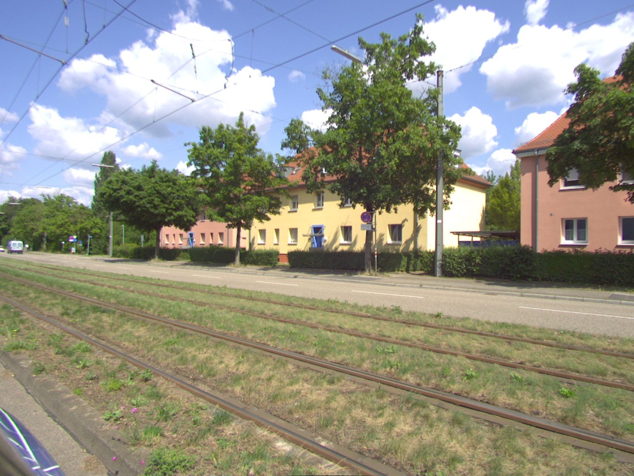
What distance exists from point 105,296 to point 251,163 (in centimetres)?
1929

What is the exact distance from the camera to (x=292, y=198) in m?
35.3

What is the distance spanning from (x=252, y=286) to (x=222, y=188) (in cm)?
1452

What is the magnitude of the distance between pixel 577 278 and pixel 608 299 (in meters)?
4.03

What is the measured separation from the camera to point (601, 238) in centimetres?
1906

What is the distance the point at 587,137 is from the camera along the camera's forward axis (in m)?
14.5

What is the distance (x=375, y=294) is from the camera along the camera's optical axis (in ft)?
48.4

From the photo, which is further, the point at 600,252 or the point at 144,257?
the point at 144,257

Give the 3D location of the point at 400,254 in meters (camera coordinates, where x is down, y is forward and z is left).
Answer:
(0.97, 23.49, -4.98)

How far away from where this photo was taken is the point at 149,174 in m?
41.6

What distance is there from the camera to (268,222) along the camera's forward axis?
34.1 metres

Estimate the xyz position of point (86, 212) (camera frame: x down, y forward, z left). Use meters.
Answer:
(-5.04, 80.56, 45.80)

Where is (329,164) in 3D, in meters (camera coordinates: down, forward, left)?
(-3.80, 21.06, -0.69)

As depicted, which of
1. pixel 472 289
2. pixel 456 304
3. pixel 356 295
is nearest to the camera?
pixel 456 304

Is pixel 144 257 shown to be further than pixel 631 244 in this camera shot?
Yes

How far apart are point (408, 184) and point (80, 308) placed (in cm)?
1932

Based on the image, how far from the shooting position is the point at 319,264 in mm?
27038

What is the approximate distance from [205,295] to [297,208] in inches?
932

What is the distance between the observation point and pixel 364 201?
73.7 ft

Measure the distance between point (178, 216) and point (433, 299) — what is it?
31859 mm

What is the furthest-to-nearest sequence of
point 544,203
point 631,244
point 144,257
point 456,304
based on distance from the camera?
1. point 144,257
2. point 544,203
3. point 631,244
4. point 456,304

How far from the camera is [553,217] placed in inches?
808

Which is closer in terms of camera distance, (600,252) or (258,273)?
(600,252)
